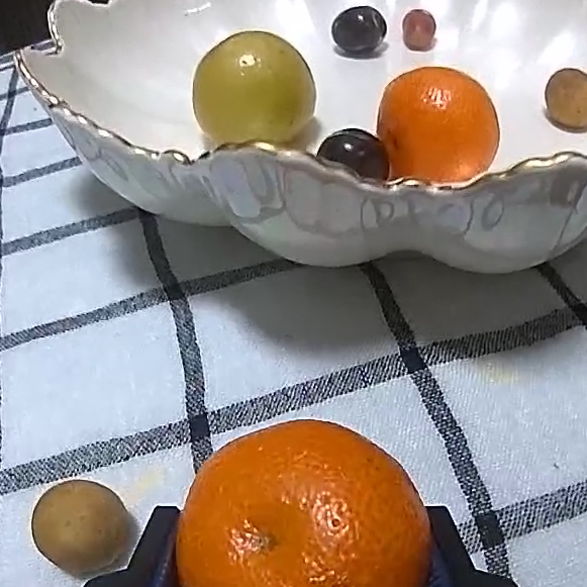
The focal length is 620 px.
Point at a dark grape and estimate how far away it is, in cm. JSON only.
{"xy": [354, 149], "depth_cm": 19.1}
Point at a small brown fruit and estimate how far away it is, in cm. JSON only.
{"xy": [79, 522], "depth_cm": 12.9}
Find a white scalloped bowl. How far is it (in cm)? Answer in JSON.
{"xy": [521, 11], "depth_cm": 27.9}
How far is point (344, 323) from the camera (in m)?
0.18
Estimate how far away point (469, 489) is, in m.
0.15
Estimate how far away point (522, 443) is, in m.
0.15
